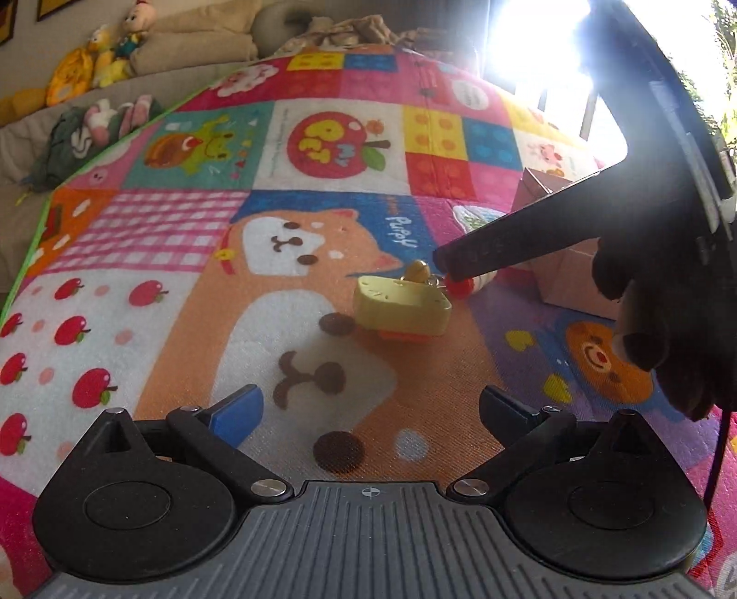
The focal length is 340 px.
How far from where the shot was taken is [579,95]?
2.112 m

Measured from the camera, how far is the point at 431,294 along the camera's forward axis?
19.9cm

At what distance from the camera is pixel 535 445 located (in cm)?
7.6

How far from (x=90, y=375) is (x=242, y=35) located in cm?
124.8

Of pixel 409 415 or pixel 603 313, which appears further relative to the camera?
pixel 603 313

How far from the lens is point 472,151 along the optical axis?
1.594 ft

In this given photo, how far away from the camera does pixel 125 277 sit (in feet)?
0.736

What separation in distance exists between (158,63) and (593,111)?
2878 mm

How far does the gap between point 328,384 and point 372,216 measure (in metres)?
0.224

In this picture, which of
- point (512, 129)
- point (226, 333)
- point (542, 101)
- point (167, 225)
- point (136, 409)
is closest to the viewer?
point (136, 409)

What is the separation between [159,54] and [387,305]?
1.285m

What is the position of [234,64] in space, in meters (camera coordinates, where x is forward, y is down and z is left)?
(0.876, -0.799, 0.454)

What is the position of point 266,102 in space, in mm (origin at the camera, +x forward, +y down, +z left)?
(465, -323, 167)

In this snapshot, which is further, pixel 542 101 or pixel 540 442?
pixel 542 101

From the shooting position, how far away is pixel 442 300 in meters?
0.195

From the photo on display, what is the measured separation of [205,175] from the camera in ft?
1.300

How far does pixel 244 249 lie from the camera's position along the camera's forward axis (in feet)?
0.907

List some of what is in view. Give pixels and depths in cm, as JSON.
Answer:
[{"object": "small yellow charm", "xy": [417, 271], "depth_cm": 23.7}, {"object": "pale yellow toy", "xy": [402, 307], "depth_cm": 18.6}]
